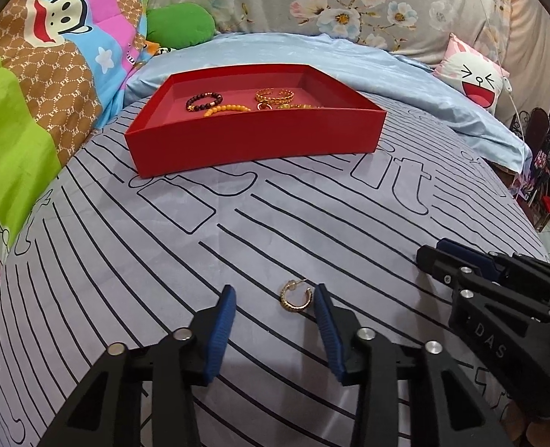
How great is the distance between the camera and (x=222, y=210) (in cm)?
16.8

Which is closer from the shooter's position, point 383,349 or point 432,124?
point 383,349

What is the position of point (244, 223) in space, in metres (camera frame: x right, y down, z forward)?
(-0.021, 0.000, 0.161)

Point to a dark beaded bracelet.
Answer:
[203, 100]

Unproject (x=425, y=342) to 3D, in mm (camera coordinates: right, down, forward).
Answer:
(92, 71, 106)

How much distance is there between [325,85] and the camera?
0.297 metres

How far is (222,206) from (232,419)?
140mm

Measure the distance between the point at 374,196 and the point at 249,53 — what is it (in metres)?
0.533

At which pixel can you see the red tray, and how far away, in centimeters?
(257,142), 19.3 centimeters

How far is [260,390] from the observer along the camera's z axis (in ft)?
0.304

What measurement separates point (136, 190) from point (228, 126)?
0.098 metres

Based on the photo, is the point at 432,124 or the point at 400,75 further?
the point at 400,75

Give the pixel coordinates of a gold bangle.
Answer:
(274, 95)

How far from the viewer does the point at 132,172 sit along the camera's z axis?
19.8 cm

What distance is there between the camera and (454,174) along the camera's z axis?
0.224m

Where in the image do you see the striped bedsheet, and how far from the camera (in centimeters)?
(311, 218), 16.6 centimeters

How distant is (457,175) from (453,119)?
14.26 inches

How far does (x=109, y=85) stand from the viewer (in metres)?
0.310

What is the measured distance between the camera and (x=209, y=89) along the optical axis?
0.340 meters

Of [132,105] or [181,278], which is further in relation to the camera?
[132,105]

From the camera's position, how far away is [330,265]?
0.142 meters
